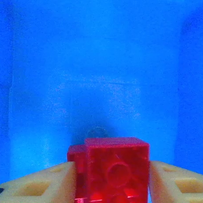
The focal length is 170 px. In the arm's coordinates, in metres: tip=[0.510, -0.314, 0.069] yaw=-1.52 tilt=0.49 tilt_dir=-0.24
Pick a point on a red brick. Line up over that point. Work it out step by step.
Red brick: pixel (118, 169)
Going straight down, the gripper lands at: (111, 170)
Offset right in the image ≈ 0.002 m
Offset up in the image ≈ 0.005 m
Image right, in the arm's axes = (cos(yaw), sin(yaw)) = (cos(-1.52), sin(-1.52)) = (0.051, -0.999)
Image up, in the arm's axes = (-sin(yaw), cos(yaw)) = (0.999, 0.051)
Move = offset right · image right + offset up · image up = 0.002 · (0.051, -0.999) + 0.005 · (0.999, 0.051) = (0.005, -0.002) m
New position = tip + move = (0.510, -0.314) + (0.005, -0.002) = (0.515, -0.316) m
Length of the move = √(0.005² + (-0.002)²) = 0.005 m
Lined up before moving (within 0.02 m)? 0.005 < 0.02, so yes
